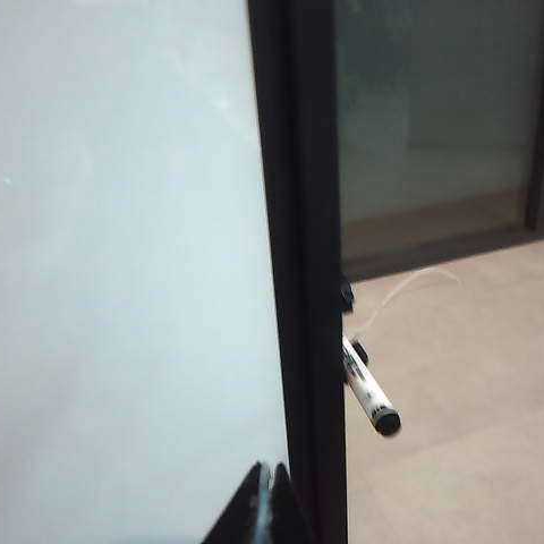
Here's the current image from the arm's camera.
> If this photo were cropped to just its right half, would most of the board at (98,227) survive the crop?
no
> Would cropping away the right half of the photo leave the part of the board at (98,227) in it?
yes
